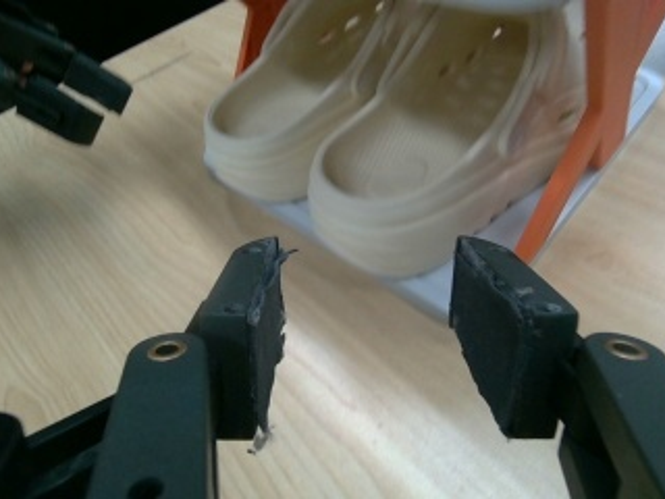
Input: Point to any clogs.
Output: (391, 156)
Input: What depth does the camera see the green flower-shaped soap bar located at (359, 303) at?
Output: There isn't a green flower-shaped soap bar in this view.
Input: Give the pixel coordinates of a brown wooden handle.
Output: I can't see the brown wooden handle here.
